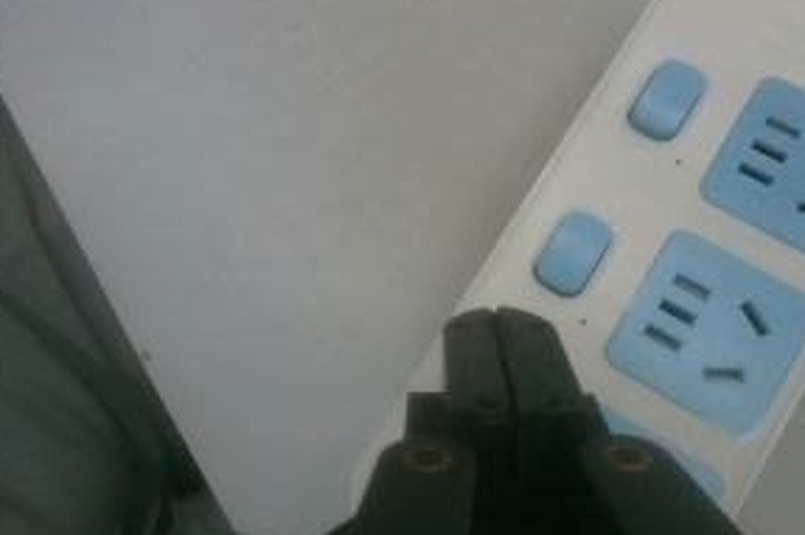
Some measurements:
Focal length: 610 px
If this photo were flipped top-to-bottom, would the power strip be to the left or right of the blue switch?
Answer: right
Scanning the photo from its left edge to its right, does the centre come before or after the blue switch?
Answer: before
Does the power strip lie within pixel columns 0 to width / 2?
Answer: no
